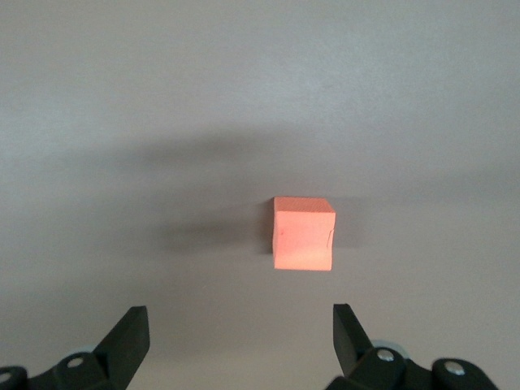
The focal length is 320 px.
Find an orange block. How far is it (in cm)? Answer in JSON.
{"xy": [303, 233], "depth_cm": 32.3}
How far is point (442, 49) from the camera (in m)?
0.329
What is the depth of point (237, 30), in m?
0.329
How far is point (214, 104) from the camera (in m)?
0.348
